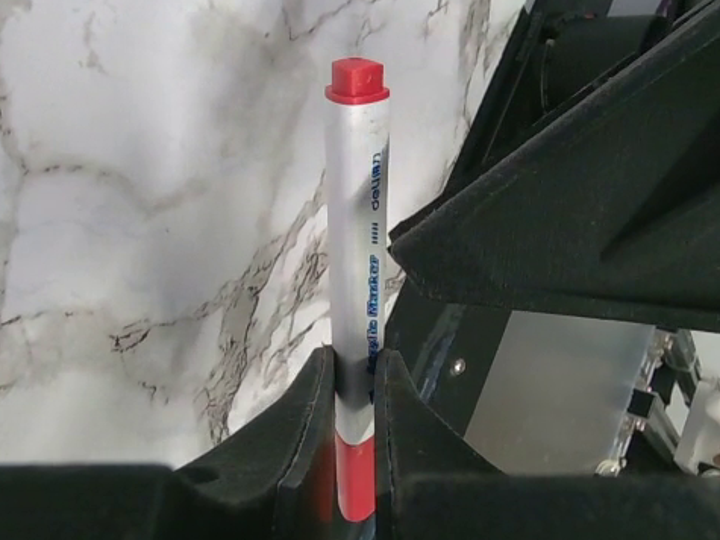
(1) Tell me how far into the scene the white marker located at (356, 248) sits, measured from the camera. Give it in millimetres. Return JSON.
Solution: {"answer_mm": 124}
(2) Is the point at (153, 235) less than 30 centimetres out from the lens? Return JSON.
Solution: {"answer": true}
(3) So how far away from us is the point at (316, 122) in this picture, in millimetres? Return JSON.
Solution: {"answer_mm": 230}
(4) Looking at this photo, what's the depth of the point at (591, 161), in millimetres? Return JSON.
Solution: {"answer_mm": 95}
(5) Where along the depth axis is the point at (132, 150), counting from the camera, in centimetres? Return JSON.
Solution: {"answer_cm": 17.7}
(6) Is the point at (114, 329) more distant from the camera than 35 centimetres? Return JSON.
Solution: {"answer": false}
